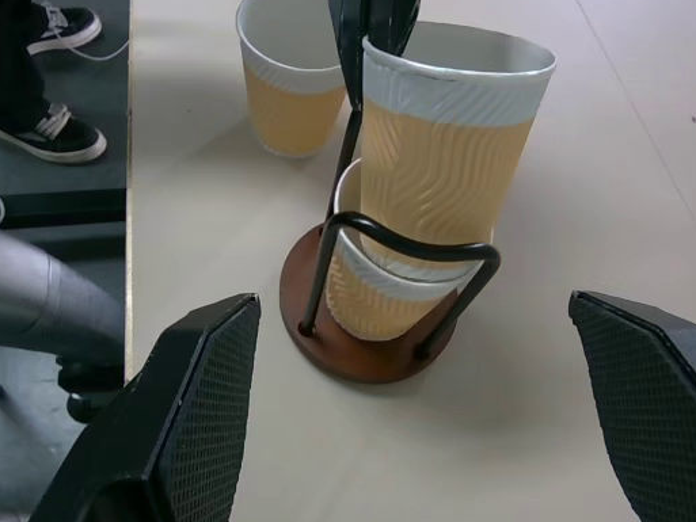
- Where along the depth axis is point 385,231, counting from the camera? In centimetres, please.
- around 20.7 cm
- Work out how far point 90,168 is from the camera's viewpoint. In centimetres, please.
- around 119.5 cm
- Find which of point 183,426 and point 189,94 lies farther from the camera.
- point 189,94
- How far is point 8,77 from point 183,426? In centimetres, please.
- around 122.0 cm
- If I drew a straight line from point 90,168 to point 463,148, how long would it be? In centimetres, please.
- around 119.6 cm
